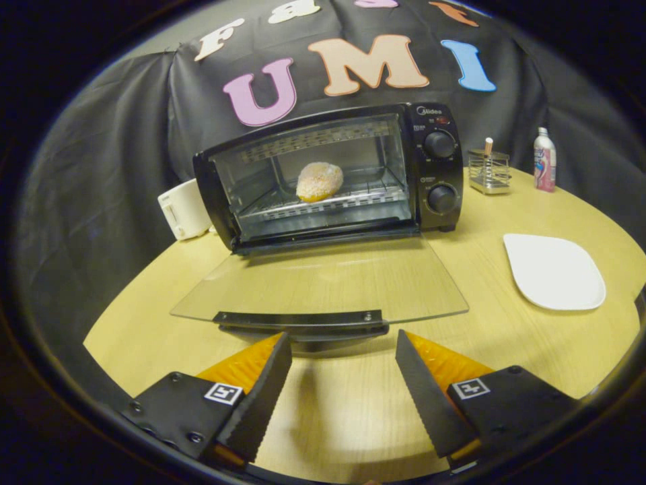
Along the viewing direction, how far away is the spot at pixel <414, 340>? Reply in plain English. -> The spot at pixel <414, 340> appears at a camera distance of 11.4 centimeters.
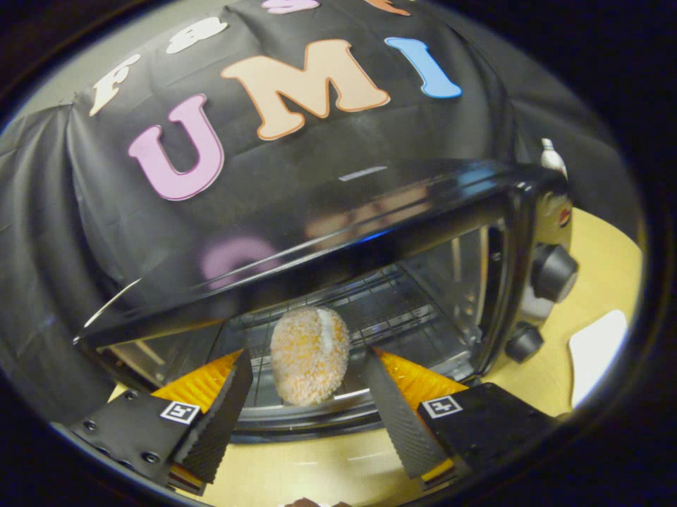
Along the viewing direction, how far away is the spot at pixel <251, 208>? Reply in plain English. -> The spot at pixel <251, 208> appears at a camera distance of 54.3 centimeters.
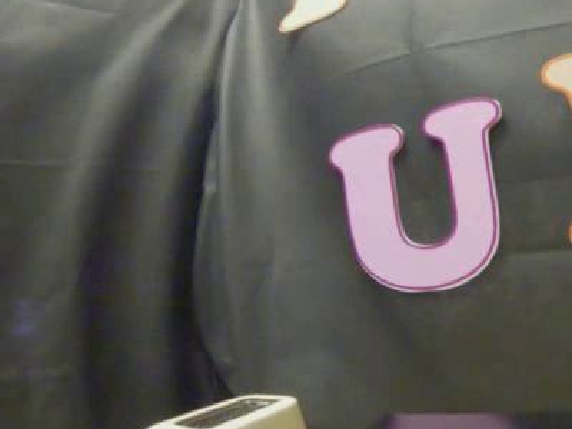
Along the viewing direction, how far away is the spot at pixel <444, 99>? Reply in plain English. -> The spot at pixel <444, 99> appears at a camera distance of 67.2 centimeters.
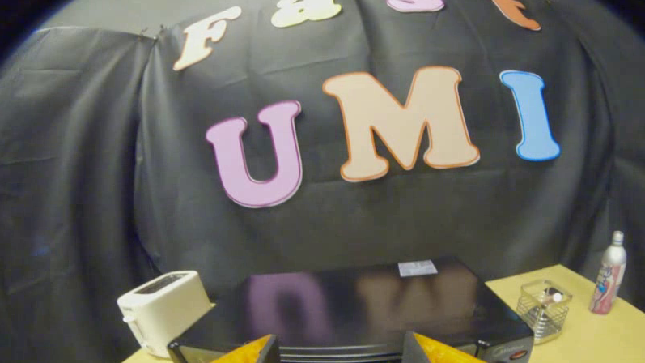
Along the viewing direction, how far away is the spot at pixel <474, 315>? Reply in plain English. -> The spot at pixel <474, 315> appears at a camera distance of 16.6 centimeters.
